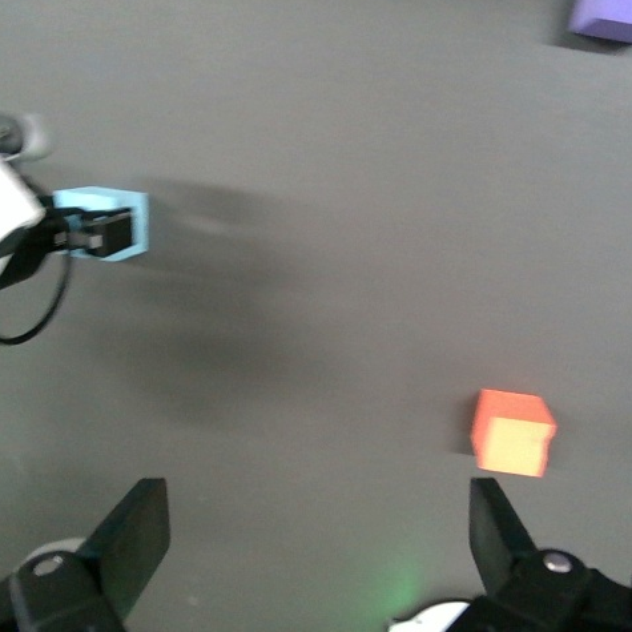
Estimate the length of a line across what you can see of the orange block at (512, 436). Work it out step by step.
Actual size ≈ 8.3 cm
Edges: (508, 471), (519, 393)
Apparent size = sqrt((519 - 508)^2 + (471 - 393)^2) = 79 px
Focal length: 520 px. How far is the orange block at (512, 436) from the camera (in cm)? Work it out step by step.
Distance from the camera = focal length * actual size / apparent size = 520 * 8.3 / 79 = 54.6 cm
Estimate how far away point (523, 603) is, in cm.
9.1
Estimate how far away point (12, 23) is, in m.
0.489
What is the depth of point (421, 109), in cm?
48.1
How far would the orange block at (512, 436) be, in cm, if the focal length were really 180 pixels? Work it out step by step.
Distance from the camera = focal length * actual size / apparent size = 180 * 8.3 / 79 = 18.9 cm
